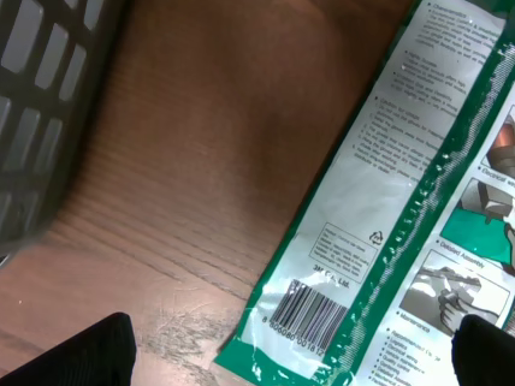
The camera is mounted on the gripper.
Question: what depth is the green glove package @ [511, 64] at
1. 8.7 inches
2. 4.2 inches
Answer: 1. 8.7 inches

Question: Do I correct left or right to get aligned with the green glove package?
1. left
2. right
Answer: 2. right

